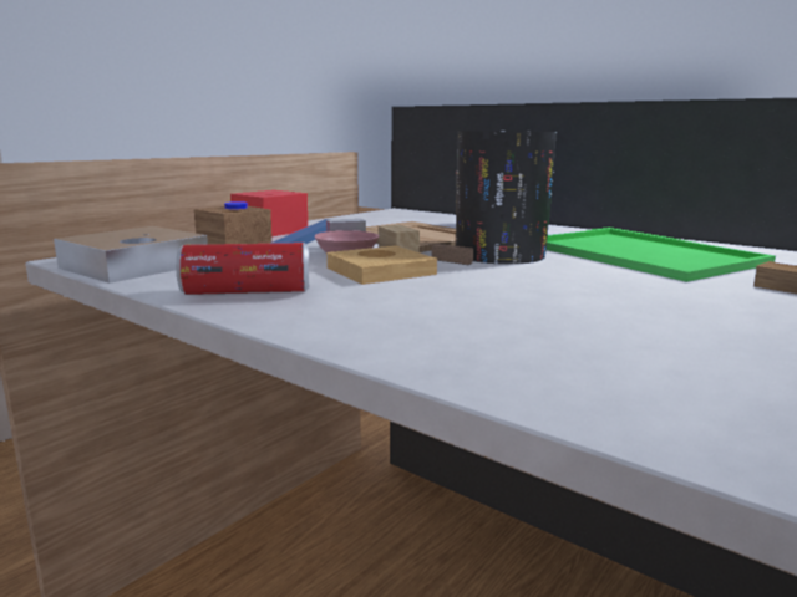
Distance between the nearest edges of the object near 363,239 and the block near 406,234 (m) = 0.009 m
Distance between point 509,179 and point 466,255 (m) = 0.111 m
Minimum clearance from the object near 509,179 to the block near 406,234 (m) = 0.054 m
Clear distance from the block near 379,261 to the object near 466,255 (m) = 0.044 m
